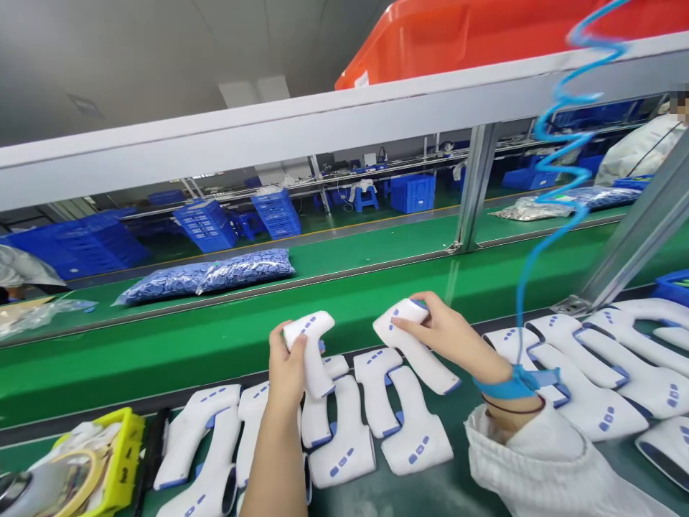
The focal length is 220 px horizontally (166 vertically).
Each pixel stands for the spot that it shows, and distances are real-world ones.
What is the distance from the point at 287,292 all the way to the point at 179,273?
0.478 m

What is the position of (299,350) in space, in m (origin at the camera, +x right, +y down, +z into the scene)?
(-0.063, 0.174, 0.309)

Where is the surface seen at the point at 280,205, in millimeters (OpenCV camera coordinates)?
(-899, -979, 3072)

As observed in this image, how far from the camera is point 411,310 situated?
0.308 m

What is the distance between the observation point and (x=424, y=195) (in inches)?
138.39

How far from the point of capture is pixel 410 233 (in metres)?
1.055

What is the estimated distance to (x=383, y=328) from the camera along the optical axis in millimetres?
324

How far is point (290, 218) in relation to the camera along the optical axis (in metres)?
3.419

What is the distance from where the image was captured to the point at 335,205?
187.10 inches

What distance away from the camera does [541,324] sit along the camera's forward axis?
1.420ft

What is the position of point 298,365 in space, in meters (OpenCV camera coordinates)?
(-0.062, 0.190, 0.291)

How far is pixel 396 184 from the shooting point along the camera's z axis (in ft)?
12.546

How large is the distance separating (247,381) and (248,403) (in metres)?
0.050

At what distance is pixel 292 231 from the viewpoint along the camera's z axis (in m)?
3.509
